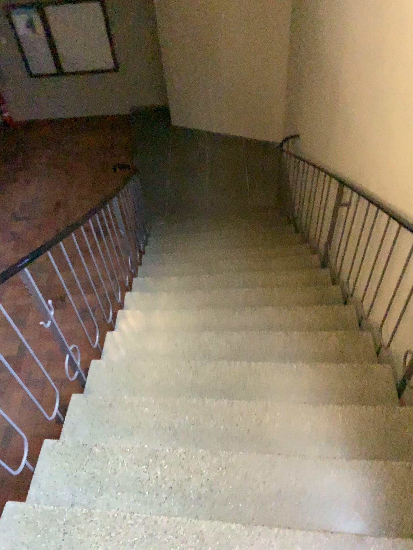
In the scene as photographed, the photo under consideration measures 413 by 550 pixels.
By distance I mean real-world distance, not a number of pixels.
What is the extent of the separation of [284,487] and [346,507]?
8.9 inches

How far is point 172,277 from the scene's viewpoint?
383cm

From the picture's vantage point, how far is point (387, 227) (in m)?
2.54

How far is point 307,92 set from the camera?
4.64 metres

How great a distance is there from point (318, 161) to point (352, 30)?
4.59 ft

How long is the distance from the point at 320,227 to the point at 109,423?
8.72 ft

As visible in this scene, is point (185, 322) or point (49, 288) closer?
point (49, 288)

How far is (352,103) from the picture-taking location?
3.13m

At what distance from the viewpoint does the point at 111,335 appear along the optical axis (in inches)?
114

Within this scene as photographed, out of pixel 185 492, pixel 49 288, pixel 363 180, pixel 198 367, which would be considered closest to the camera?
pixel 185 492

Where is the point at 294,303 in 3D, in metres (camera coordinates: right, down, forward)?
(0.62, 0.23, 3.17)

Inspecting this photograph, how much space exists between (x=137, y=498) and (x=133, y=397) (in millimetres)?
616

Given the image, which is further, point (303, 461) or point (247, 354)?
point (247, 354)

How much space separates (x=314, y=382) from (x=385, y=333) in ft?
1.76

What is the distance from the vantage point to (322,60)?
3.93 meters

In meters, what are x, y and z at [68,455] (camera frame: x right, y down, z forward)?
(-0.57, 0.77, 1.90)

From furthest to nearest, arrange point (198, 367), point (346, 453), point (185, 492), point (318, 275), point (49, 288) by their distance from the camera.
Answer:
point (318, 275) → point (198, 367) → point (49, 288) → point (346, 453) → point (185, 492)

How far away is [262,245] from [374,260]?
1.70m

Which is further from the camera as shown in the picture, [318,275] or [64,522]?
[318,275]

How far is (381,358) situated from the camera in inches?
98.0

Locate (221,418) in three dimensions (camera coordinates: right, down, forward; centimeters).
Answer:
(7, 68, 208)

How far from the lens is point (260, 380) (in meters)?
2.36

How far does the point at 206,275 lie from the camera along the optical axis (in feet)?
12.5
